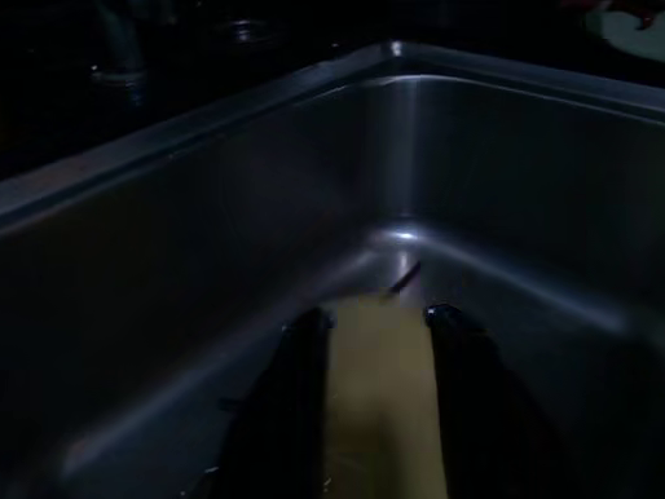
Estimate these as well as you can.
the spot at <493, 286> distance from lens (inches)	20.0
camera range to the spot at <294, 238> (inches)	19.4
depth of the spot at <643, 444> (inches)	14.5
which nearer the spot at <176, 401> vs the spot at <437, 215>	spot at <176, 401>
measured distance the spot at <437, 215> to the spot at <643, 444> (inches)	10.7
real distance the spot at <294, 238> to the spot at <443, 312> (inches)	15.7
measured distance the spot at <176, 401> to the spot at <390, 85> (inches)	13.0
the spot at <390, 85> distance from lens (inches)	19.0
